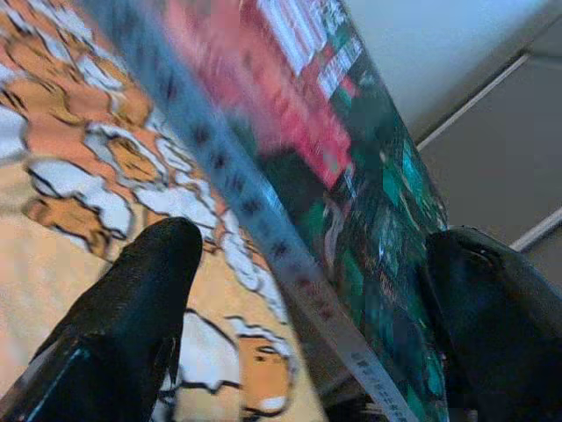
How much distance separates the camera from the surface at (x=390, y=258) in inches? Measured from the camera, the surface at (x=390, y=258) is 4.7 in away.
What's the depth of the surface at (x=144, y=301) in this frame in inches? The surface at (x=144, y=301) is at a depth of 2.6 in.
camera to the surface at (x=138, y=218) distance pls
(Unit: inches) As far as I can tell, the surface at (x=138, y=218) is 19.5 in from the camera.
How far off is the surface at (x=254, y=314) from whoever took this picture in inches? From the viewpoint of this photo, the surface at (x=254, y=314) is 22.0 in away.
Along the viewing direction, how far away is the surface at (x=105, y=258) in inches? The surface at (x=105, y=258) appears at a camera distance of 15.3 in.
